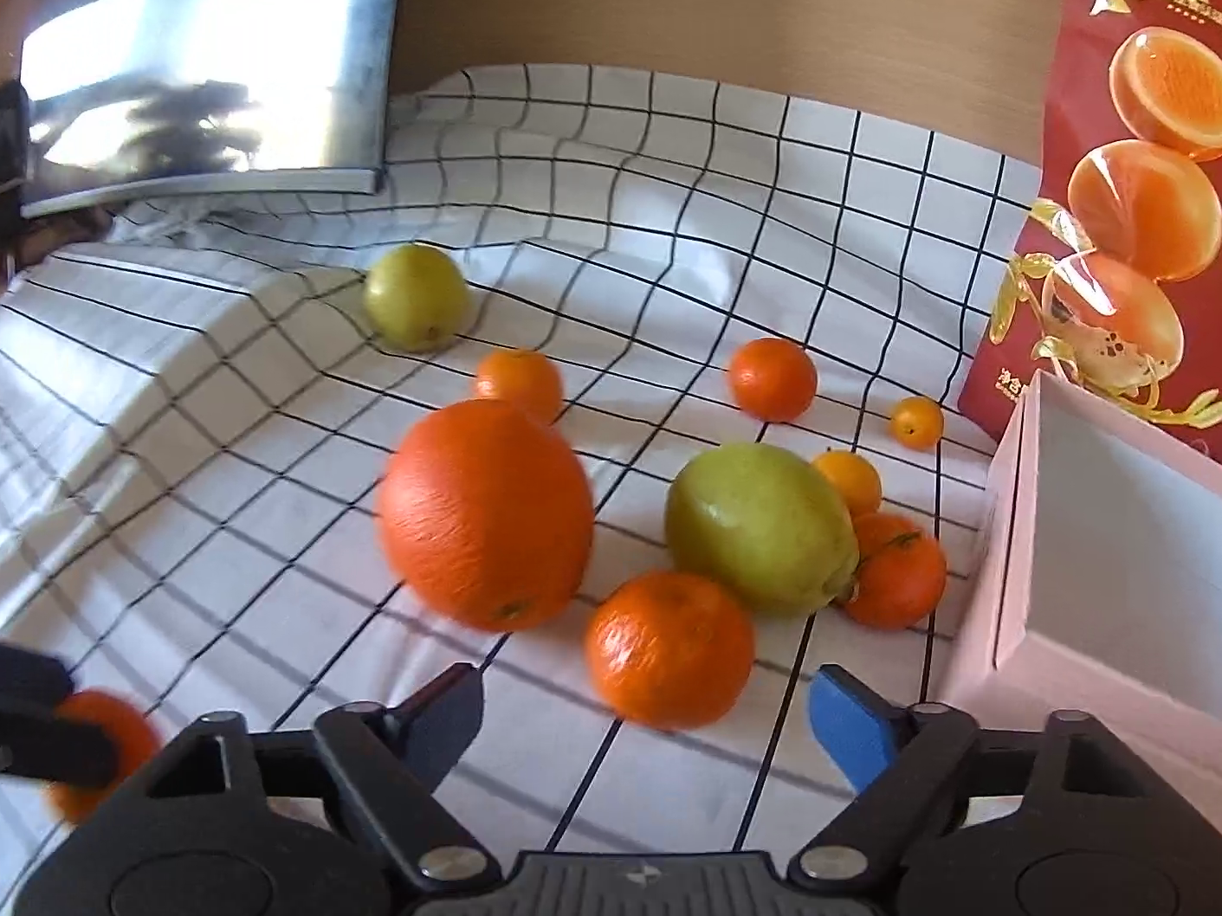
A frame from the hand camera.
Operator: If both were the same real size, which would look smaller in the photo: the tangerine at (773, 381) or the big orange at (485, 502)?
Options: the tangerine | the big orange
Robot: the tangerine
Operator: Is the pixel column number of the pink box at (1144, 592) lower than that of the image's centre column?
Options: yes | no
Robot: no
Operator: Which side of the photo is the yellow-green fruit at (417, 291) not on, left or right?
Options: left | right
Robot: right
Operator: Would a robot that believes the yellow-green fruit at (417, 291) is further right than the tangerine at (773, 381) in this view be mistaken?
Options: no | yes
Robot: yes
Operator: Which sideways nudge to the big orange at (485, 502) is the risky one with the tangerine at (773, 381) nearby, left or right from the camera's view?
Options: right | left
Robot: right
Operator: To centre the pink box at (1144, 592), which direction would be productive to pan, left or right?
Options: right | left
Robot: right
